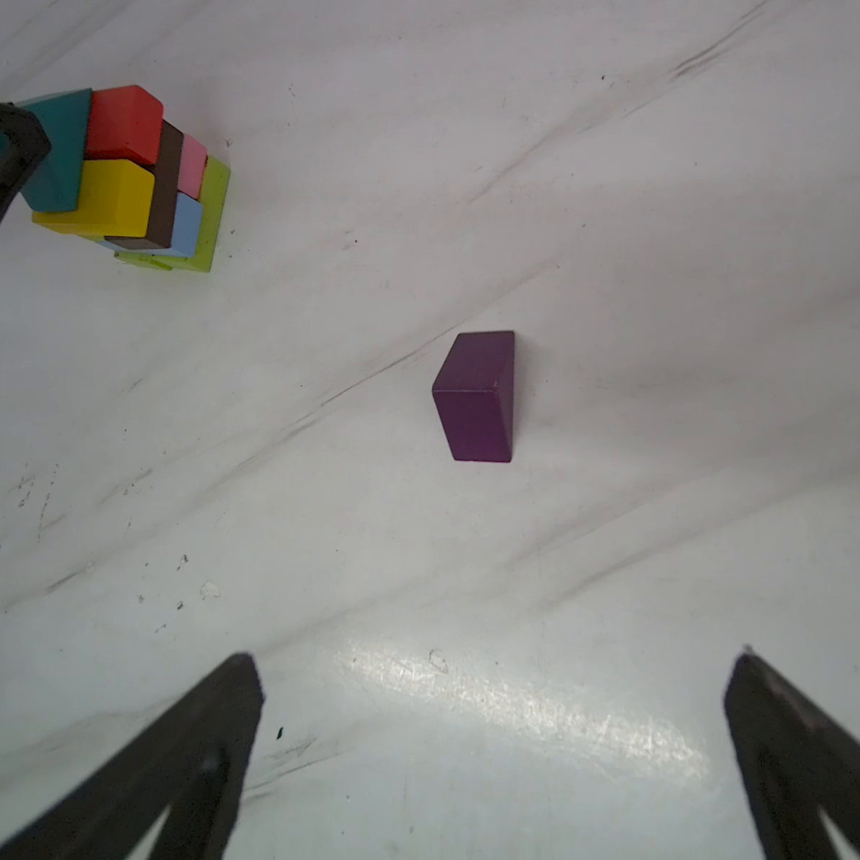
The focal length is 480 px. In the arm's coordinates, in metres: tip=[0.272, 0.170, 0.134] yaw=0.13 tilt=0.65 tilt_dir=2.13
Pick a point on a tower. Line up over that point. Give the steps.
Tower: pixel (139, 179)
Going straight down, the gripper lands at: (570, 562)
Gap right in the picture ≈ -0.198 m
Gap up in the picture ≈ 0.171 m
Picture right, in the arm's axes = (cos(yaw), sin(yaw)) = (cos(0.13), sin(0.13)) = (0.992, 0.130)
Picture up, in the arm's axes = (-sin(yaw), cos(yaw)) = (-0.130, 0.992)
Move = gap right × picture right + gap up × picture up = -0.198 × (0.992, 0.130) + 0.171 × (-0.130, 0.992) = (-0.219, 0.144) m
Target = tip + move = (0.272, 0.170) + (-0.219, 0.144) = (0.053, 0.314) m
Distance to move = √((-0.219)² + 0.144²) = 0.262 m
Lined up already (within 0.02 m)? 0.262 ≥ 0.02, so no
